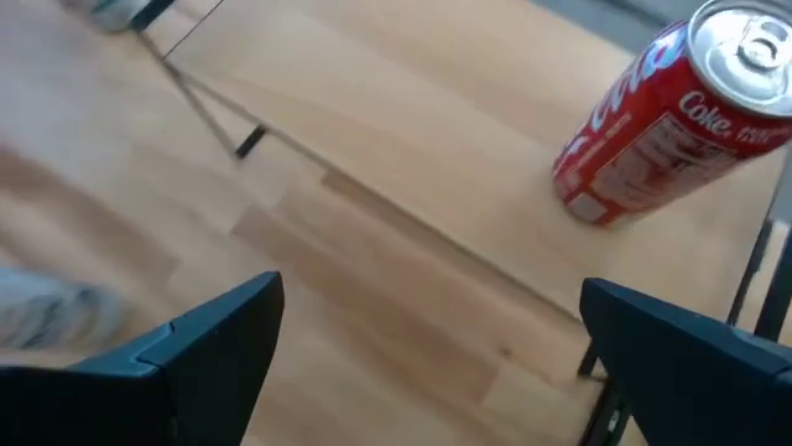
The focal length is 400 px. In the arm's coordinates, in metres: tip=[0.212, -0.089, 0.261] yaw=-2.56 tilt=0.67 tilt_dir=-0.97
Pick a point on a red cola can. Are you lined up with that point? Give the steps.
Red cola can: at (691, 115)
Going straight down, the gripper lands at: (420, 333)
Gap right in the picture ≈ 0.096 m
Gap up in the picture ≈ 0.068 m
Picture right, in the arm's axes = (cos(yaw), sin(yaw)) = (cos(-2.56), sin(-2.56)) = (-0.836, -0.549)
Picture up, in the arm's axes = (-sin(yaw), cos(yaw)) = (0.549, -0.836)
Move = gap right * picture right + gap up * picture up = 0.096 * (-0.836, -0.549) + 0.068 * (0.549, -0.836) = (-0.043, -0.110) m
Target = tip + move = (0.212, -0.089) + (-0.043, -0.110) = (0.169, -0.199) m
Length of the move = sqrt((-0.043)^2 + (-0.110)^2) = 0.118 m
Lined up (within 0.02 m)? 0.118 >= 0.02, so no
